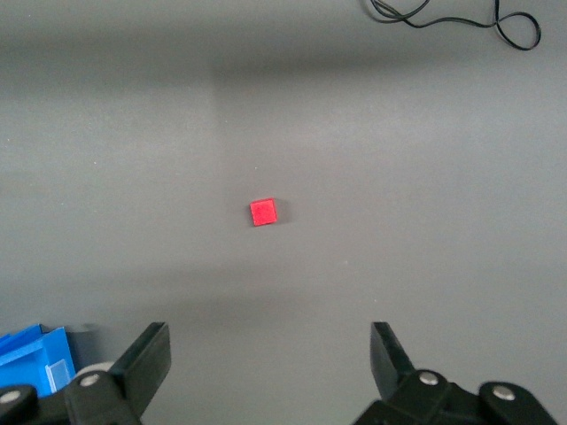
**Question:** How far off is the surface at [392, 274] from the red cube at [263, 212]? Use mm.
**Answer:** approx. 247 millimeters

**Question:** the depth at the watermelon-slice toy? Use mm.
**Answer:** not found

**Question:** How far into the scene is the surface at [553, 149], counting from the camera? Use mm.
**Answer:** approx. 562 millimeters

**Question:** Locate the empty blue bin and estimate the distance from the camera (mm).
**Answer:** [31, 355], 554 millimeters

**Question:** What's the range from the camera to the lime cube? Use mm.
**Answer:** not in this picture

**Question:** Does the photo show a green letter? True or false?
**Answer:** false

